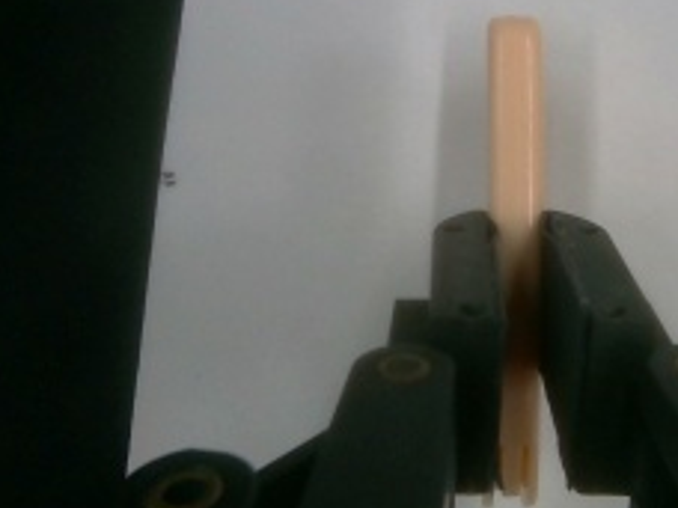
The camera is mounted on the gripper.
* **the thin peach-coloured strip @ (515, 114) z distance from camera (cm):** 8.5
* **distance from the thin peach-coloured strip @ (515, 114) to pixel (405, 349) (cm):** 3.6
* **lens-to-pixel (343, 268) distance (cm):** 13.2
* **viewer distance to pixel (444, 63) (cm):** 12.8
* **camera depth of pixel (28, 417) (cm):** 14.2
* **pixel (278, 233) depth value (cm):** 13.4
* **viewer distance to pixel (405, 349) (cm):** 7.2
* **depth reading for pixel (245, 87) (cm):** 13.5
